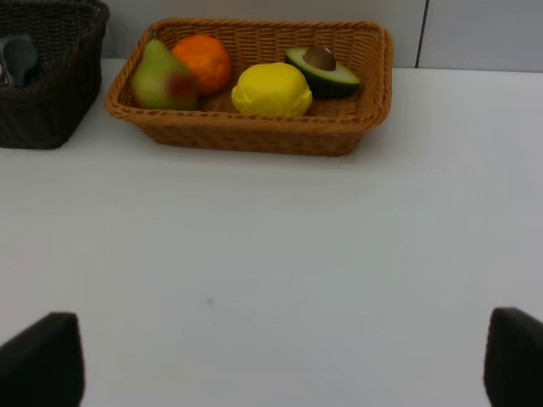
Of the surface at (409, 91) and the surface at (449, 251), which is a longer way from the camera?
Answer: The surface at (409, 91)
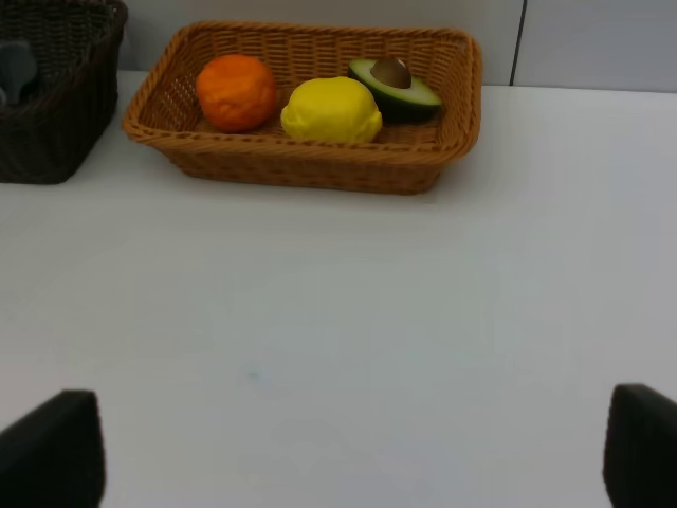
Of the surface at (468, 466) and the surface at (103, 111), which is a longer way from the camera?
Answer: The surface at (103, 111)
